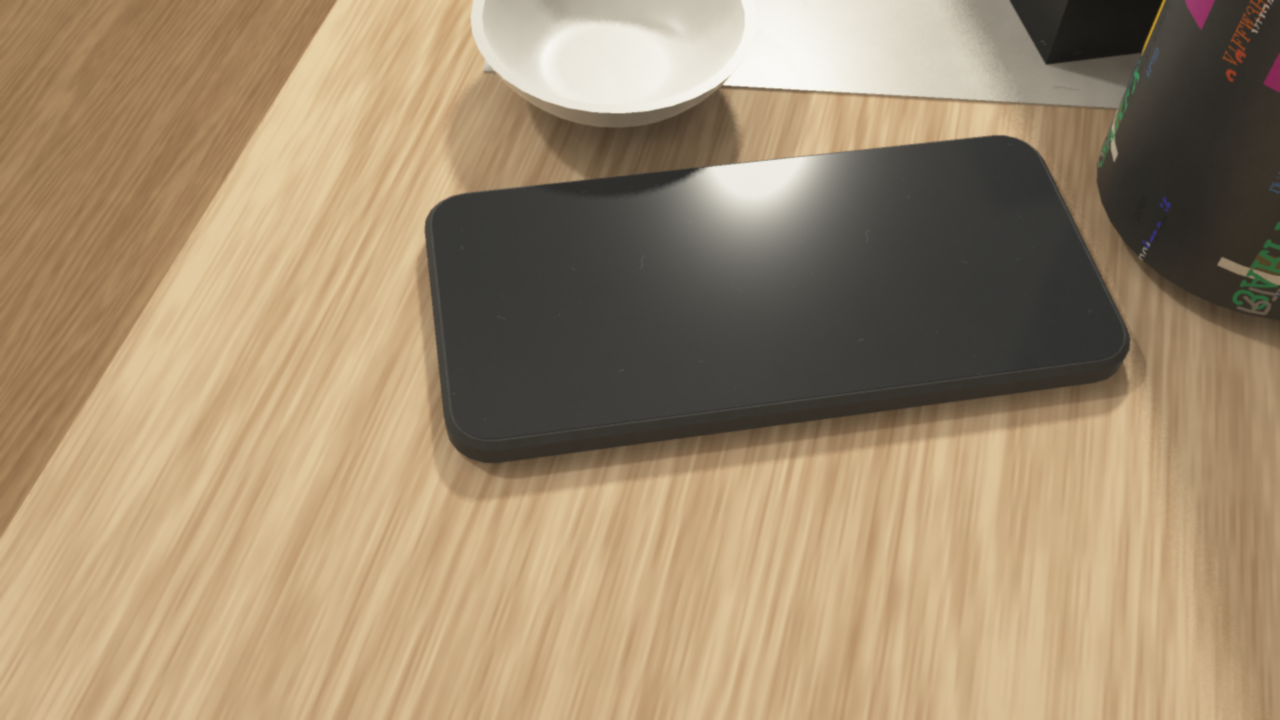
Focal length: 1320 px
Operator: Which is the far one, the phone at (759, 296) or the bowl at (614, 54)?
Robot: the bowl
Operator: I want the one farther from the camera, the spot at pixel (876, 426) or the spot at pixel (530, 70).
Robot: the spot at pixel (530, 70)
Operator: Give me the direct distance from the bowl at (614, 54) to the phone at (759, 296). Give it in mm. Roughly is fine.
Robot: 95 mm
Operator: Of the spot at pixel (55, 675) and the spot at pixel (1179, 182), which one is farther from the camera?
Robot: the spot at pixel (1179, 182)
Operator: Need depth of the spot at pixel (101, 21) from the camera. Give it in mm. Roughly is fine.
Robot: 1482 mm
